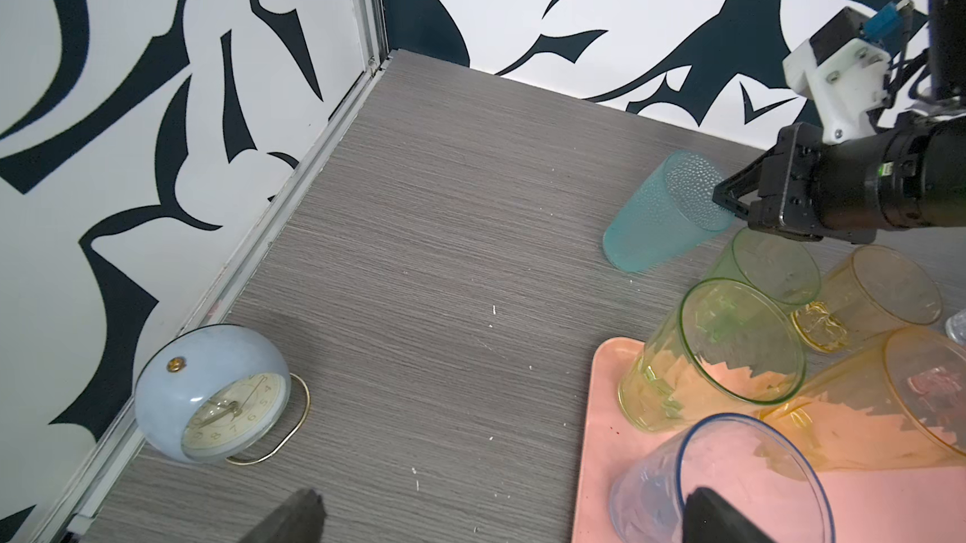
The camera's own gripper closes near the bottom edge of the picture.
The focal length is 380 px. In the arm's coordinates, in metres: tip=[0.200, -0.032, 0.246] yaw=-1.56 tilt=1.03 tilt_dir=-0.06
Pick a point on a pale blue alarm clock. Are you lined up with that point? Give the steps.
Pale blue alarm clock: pixel (212, 394)
Going straight down, the gripper lands at: (459, 539)
Gap right in the image ≈ -0.166 m
Gap up in the image ≈ 0.075 m
Image right, in the arm's axes = (cos(yaw), sin(yaw)) = (cos(-1.56), sin(-1.56)) = (0.011, -1.000)
Image up, in the arm's axes = (-sin(yaw), cos(yaw)) = (1.000, 0.011)
Move = gap right * image right + gap up * image up = -0.166 * (0.011, -1.000) + 0.075 * (1.000, 0.011) = (0.073, 0.167) m
Target = tip + move = (0.200, -0.032) + (0.073, 0.167) = (0.273, 0.135) m
Distance to move = sqrt(0.073^2 + 0.167^2) = 0.182 m
Lined up (within 0.02 m)? 0.182 >= 0.02, so no
